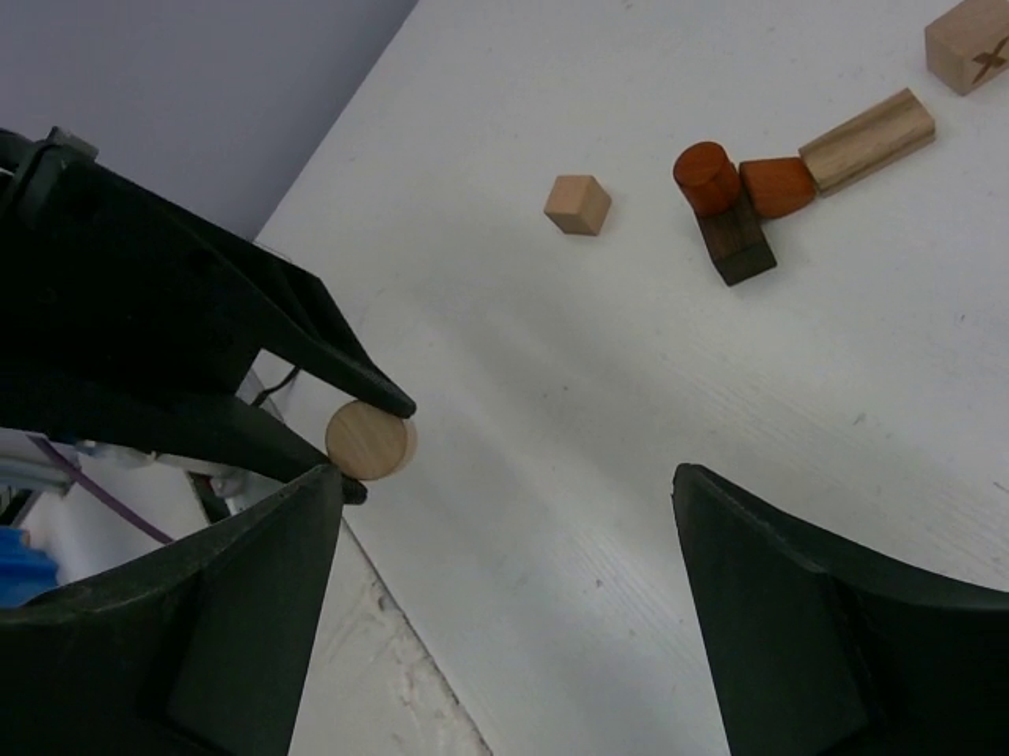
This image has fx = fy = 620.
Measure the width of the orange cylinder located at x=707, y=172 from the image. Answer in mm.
26 mm
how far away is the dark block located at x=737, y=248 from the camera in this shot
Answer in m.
0.326 m
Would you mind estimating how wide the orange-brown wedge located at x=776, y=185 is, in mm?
36 mm
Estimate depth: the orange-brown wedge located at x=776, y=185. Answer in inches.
13.2 in
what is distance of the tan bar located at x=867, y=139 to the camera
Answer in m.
0.320 m
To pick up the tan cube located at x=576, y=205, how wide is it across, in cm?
4.1 cm
